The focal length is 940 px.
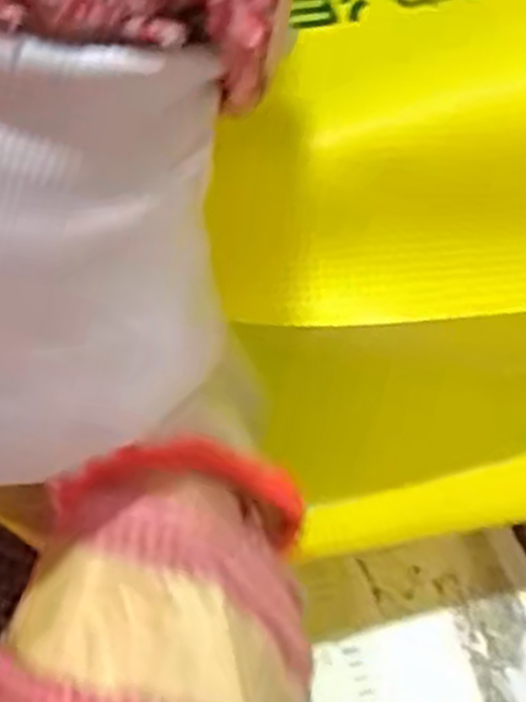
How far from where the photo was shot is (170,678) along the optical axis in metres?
0.205

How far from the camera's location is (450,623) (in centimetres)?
36.4

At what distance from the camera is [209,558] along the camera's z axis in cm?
21.4

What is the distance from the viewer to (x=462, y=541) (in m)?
0.386

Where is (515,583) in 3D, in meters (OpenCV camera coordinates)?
(0.091, 0.085, 0.378)

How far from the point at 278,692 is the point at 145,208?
0.127m

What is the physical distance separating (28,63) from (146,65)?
0.062 ft

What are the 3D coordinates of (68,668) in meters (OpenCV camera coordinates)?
(-0.043, 0.069, 0.206)

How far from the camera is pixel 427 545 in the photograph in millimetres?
383

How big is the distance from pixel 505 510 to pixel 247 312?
133 mm

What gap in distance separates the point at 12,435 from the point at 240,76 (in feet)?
0.272

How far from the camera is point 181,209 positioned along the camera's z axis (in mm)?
178

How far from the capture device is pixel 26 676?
208 millimetres

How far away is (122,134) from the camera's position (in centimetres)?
14.9

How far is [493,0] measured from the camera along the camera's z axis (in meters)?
0.302

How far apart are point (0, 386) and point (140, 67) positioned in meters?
0.066

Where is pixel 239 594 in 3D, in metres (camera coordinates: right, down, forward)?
(-0.007, 0.055, 0.219)
